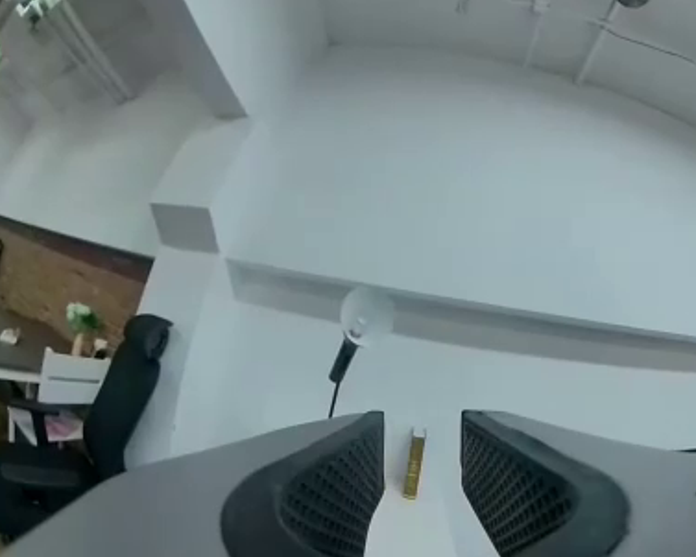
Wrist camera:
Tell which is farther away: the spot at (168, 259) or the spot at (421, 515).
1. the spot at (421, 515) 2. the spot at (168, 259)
2.
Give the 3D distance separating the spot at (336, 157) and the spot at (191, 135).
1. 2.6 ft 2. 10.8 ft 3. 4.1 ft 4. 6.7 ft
1.
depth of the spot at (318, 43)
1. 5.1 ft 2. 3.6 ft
1.
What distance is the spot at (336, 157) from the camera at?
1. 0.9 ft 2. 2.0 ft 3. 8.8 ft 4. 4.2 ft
4.
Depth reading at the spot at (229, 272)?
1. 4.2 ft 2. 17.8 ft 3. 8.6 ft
1.
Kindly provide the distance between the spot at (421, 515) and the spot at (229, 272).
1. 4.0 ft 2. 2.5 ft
1.
